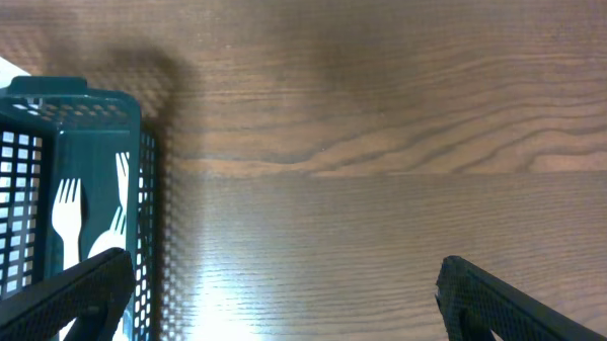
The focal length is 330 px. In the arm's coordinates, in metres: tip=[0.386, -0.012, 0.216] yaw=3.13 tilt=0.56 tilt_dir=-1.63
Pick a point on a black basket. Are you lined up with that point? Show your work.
Black basket: pixel (50, 128)
Going straight down, the gripper lands at: (276, 223)
Offset right in the image ≈ -0.212 m
Offset up in the image ≈ 0.087 m
Image right, in the arm's axes = (cos(yaw), sin(yaw)) = (cos(3.13), sin(3.13)) = (-1.000, 0.012)
Image up, in the arm's axes = (-sin(yaw), cos(yaw)) = (-0.012, -1.000)
Move = offset right * image right + offset up * image up = -0.212 * (-1.000, 0.012) + 0.087 * (-0.012, -1.000) = (0.211, -0.090) m
Target = tip + move = (0.386, -0.012) + (0.211, -0.090) = (0.597, -0.102) m
Length of the move = sqrt(0.211^2 + (-0.090)^2) = 0.229 m
Lined up (within 0.02 m)? 0.229 >= 0.02, so no
